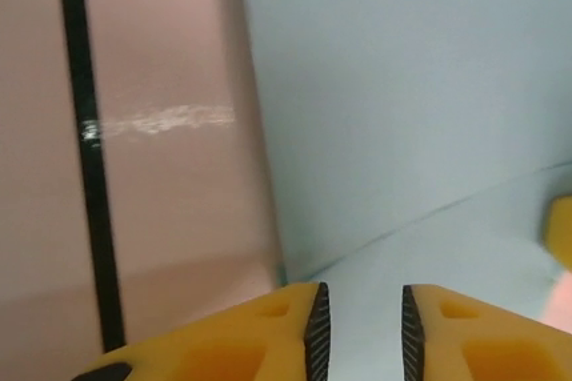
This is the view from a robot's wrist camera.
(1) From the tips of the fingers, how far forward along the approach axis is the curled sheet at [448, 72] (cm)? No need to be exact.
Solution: Something like 6 cm.
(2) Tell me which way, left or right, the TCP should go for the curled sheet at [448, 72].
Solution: From what I can see, right.
